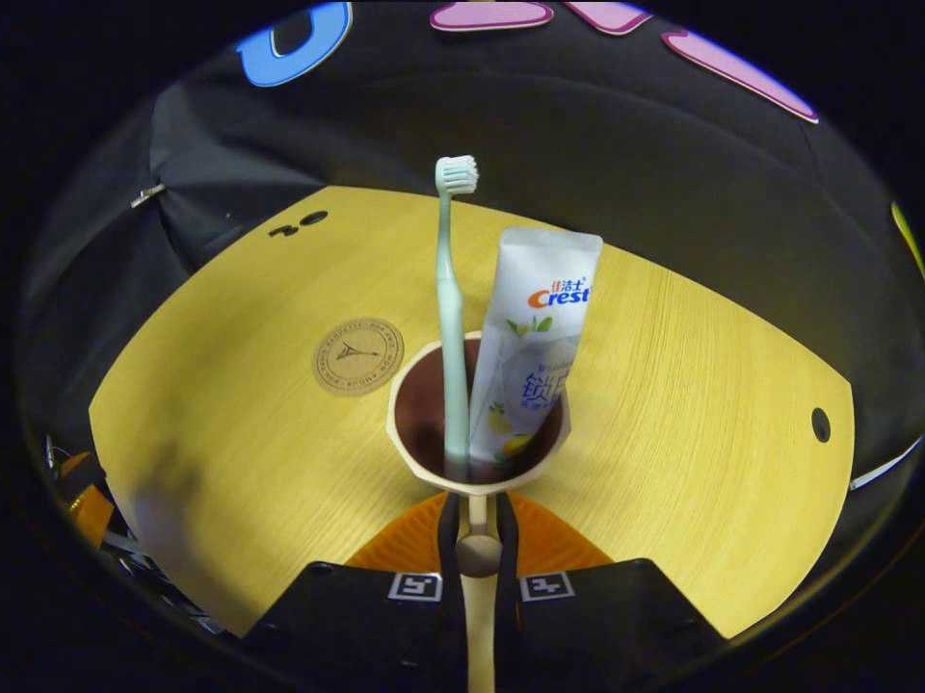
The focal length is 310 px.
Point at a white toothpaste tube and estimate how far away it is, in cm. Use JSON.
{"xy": [547, 258], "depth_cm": 8.5}
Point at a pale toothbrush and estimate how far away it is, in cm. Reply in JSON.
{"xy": [454, 166], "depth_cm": 10.4}
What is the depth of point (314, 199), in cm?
53.0
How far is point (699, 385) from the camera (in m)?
0.23
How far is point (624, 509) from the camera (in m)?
0.18
